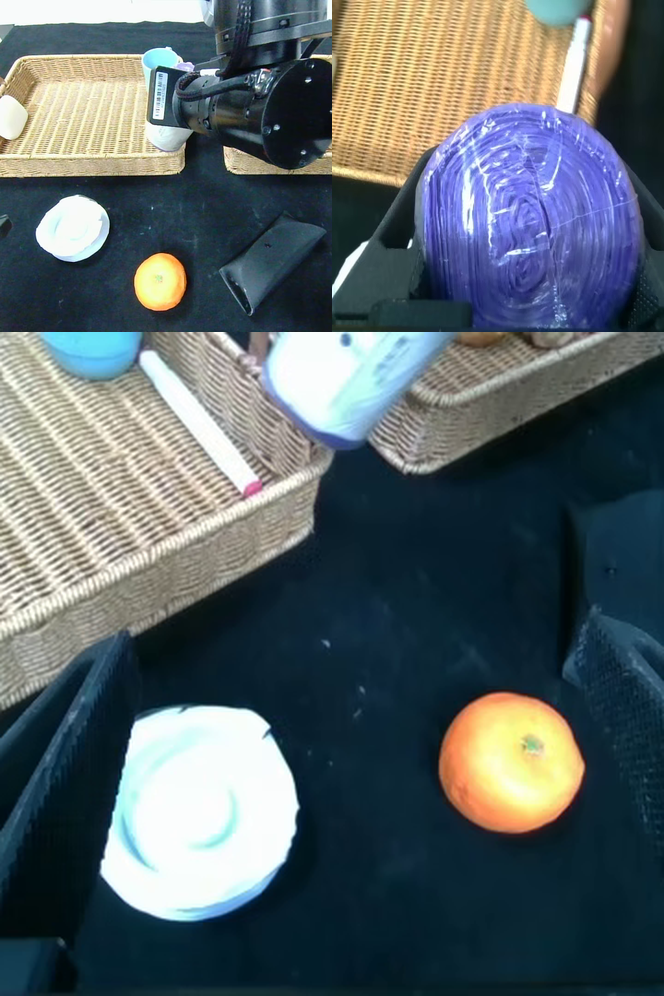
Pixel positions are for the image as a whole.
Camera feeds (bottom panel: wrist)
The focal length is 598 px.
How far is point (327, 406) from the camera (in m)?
0.27
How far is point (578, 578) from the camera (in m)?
0.41
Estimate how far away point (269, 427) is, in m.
0.39
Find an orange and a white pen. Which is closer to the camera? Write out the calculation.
Orange: pixel (512, 762), depth ~ 30.4 cm
White pen: pixel (198, 425), depth ~ 41.8 cm
Depths: 30.4 < 41.8
Closer to the camera: orange
